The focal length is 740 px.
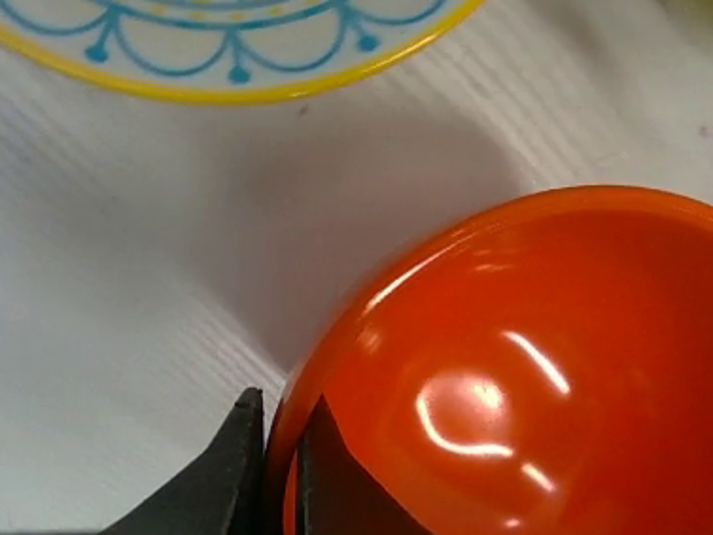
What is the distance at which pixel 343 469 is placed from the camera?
0.335 ft

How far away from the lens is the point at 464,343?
0.523ft

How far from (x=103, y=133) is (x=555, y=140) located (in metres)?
0.108

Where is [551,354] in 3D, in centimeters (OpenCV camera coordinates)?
(4.2, 1.9, 16.2)

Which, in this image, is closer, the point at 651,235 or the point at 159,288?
the point at 651,235

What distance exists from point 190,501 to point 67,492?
4.68 inches

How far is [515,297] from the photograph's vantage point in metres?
0.154

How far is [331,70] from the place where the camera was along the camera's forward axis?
11.8 cm

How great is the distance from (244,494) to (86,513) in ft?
0.382

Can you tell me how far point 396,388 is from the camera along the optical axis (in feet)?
0.513

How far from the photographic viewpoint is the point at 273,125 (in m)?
0.173

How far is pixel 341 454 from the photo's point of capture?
0.110 m

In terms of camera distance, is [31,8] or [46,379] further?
[46,379]

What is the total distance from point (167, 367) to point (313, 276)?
0.144ft

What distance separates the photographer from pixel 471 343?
0.160 meters

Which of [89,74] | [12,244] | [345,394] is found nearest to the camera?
[89,74]

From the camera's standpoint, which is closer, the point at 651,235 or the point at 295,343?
the point at 651,235

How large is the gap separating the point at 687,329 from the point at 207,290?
0.108m

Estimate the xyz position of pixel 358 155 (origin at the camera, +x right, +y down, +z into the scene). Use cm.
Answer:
(0.0, -2.6, 17.9)

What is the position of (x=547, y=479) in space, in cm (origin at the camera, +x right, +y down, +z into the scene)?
(4.3, 4.8, 16.5)

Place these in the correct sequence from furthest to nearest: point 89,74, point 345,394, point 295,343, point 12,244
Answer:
point 295,343
point 12,244
point 345,394
point 89,74

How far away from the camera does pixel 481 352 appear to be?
0.529ft

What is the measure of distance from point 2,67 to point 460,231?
0.358ft
